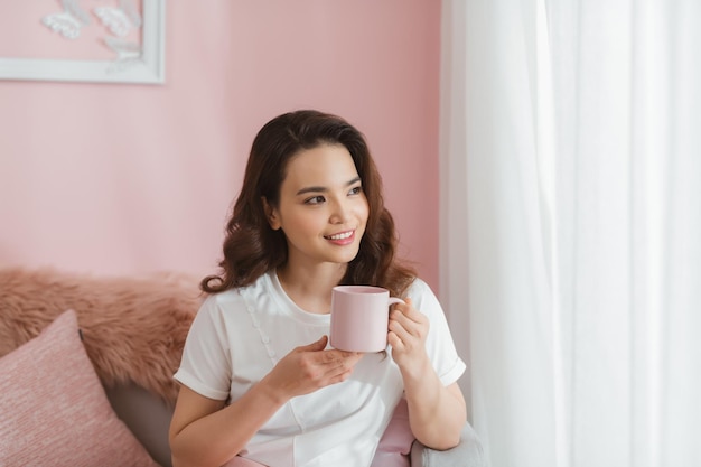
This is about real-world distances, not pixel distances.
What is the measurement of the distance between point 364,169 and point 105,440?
914 millimetres

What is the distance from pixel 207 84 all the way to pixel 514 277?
1.07 m

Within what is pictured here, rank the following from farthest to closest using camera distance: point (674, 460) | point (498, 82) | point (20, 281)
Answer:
point (20, 281) > point (498, 82) > point (674, 460)

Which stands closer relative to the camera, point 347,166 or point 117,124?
point 347,166

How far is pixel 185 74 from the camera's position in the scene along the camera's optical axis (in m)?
2.08

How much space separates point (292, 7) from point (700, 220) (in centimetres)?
135

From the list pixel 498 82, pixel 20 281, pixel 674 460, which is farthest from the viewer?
pixel 20 281

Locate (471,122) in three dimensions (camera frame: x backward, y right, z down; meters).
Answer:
(-1.70, 0.28, -0.26)

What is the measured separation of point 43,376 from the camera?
5.63 feet

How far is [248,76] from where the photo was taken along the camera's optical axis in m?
2.09

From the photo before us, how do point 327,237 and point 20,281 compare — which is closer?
point 327,237

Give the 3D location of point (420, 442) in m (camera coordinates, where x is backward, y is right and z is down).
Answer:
(-1.38, 0.13, 0.39)

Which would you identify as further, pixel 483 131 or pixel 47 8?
pixel 47 8

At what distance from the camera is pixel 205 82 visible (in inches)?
82.2

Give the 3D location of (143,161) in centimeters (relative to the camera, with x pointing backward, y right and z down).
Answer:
(-209, -59, -20)

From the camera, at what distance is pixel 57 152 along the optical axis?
6.81 ft

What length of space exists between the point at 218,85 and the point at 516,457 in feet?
4.18

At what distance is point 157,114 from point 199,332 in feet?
2.94

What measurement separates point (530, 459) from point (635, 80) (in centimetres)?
77

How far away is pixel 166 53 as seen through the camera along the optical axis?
6.80ft

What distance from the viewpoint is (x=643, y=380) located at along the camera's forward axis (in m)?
1.19

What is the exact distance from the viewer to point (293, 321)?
140cm

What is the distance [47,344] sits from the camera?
5.75 ft
